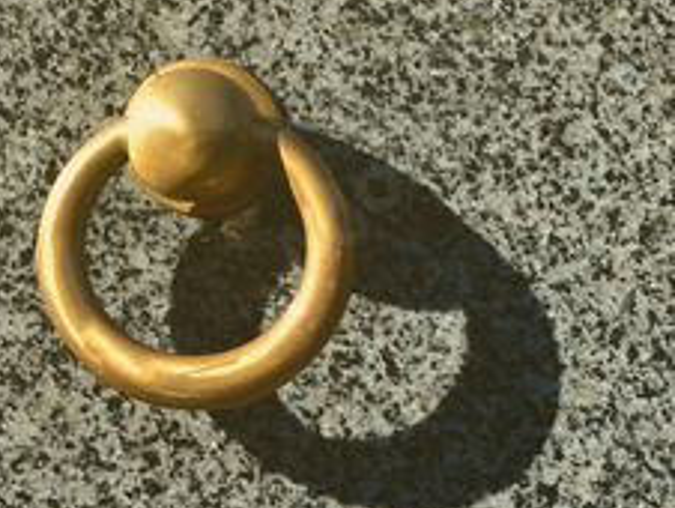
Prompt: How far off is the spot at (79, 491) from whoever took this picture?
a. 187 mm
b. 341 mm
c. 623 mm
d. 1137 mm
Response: c. 623 mm

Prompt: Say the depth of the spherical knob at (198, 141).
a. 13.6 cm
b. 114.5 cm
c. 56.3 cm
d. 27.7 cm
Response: c. 56.3 cm

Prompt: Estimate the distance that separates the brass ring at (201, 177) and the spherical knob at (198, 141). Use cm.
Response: 1.0 cm

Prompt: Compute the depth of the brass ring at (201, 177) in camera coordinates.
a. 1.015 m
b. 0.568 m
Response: b. 0.568 m

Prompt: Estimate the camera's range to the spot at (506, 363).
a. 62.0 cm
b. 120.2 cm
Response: a. 62.0 cm

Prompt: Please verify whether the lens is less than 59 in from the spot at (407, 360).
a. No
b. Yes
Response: b. Yes

